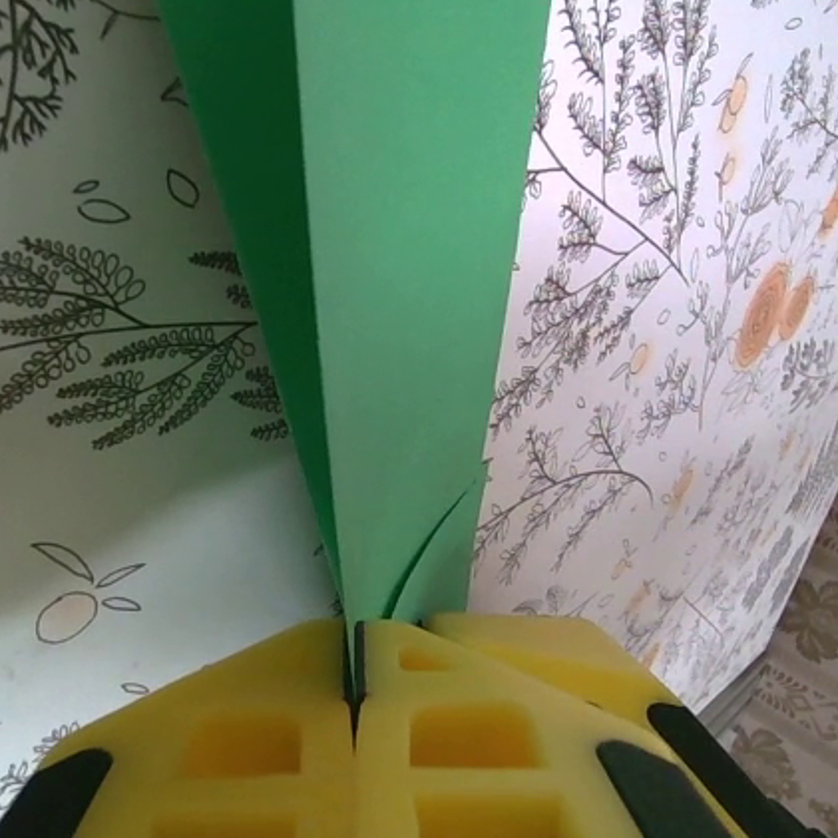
| remaining stroke from fingertips to the paper @ <365, 114> (cm) | 3.3 |
| the paper @ <365, 114> up/down offset (gripper frame) (cm) | 5.9 up |
